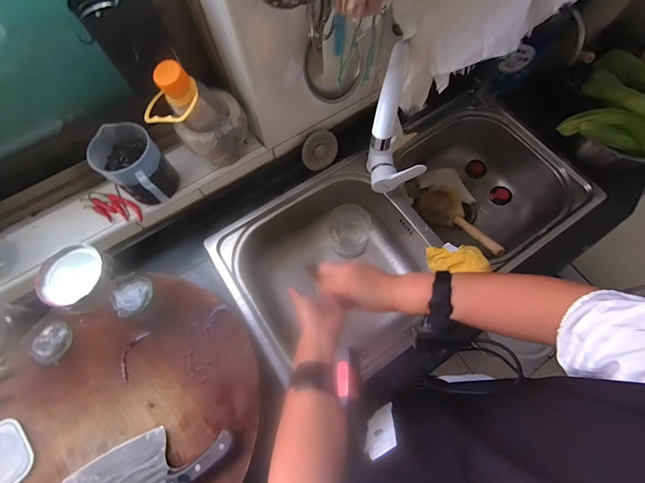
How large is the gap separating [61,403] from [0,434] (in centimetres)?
7.6

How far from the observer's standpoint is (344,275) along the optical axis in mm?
438

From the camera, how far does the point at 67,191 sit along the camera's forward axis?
57.7cm

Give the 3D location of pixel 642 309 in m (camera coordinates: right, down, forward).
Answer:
(0.284, 0.060, 0.270)

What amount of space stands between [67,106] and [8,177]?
184 mm

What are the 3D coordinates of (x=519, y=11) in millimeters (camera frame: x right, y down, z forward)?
(178, -207, 274)

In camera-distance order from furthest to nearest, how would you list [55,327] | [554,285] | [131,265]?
1. [131,265]
2. [55,327]
3. [554,285]

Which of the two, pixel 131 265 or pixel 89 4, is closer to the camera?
pixel 89 4

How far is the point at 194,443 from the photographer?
1.508 feet

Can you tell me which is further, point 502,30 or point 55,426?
point 55,426

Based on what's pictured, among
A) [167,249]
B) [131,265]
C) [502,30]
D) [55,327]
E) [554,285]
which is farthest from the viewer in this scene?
[167,249]

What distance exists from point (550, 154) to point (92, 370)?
101.8 centimetres

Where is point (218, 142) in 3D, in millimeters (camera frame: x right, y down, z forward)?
(-175, -167, 514)

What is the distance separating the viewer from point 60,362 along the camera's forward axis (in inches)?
19.96

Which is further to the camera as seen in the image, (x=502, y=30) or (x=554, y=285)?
(x=554, y=285)

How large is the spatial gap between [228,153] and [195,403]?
42.1cm

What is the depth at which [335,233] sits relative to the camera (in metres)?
0.783

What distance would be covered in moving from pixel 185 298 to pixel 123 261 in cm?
21.5

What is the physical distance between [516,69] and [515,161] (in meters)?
0.213

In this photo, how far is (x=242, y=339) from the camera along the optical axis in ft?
1.721

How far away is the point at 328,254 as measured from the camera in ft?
2.593

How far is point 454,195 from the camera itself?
79.0 centimetres

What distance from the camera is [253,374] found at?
50.8 centimetres
